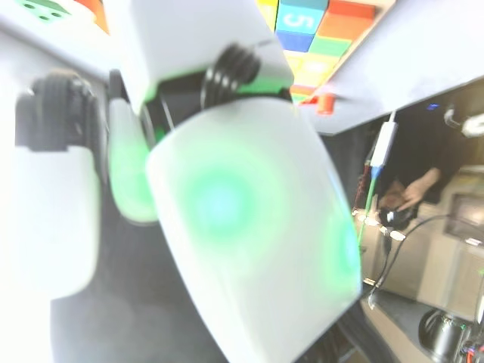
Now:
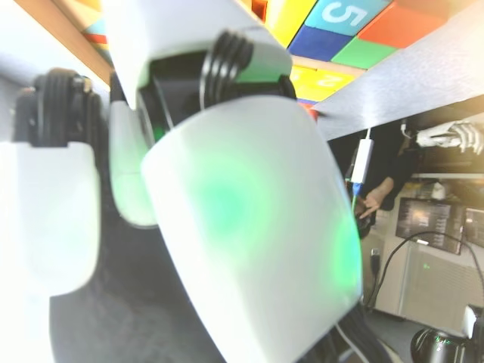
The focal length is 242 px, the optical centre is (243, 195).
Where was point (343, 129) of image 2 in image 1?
[366, 113]
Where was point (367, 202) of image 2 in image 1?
[408, 193]
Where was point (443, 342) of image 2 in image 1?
[449, 324]
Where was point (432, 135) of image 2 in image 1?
[482, 121]
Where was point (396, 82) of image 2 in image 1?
[395, 66]
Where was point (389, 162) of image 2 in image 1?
[435, 152]
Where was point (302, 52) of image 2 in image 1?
[285, 47]
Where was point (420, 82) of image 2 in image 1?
[418, 65]
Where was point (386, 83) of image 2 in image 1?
[386, 67]
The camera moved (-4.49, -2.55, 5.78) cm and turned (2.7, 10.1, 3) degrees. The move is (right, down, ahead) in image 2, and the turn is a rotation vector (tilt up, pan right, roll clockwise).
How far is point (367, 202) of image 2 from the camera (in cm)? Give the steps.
In image 1: (408, 193)
Lens distortion: too large to triangulate
Depth ≈ 122.5 cm
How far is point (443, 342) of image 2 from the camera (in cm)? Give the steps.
In image 1: (449, 324)
Lens distortion: too large to triangulate
Depth ≈ 38.8 cm
